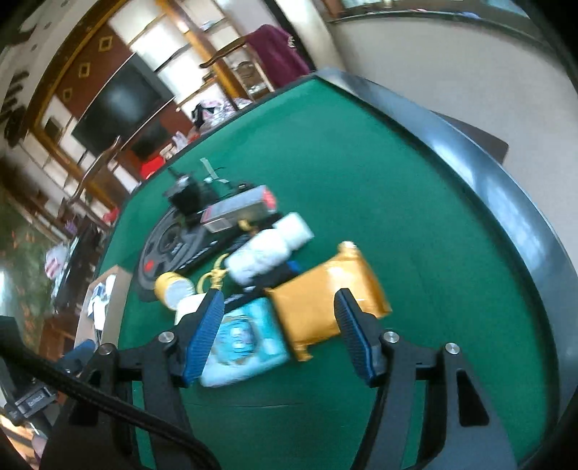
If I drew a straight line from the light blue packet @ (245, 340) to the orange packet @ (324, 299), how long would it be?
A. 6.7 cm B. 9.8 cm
A
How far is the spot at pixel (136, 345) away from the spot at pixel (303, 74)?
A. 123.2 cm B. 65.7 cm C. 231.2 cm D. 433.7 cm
A
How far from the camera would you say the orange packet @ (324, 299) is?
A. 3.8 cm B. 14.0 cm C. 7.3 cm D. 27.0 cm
B
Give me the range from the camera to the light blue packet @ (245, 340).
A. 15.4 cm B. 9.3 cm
A
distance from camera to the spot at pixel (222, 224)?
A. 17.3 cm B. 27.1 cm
B
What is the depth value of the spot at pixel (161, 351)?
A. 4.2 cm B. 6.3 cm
B
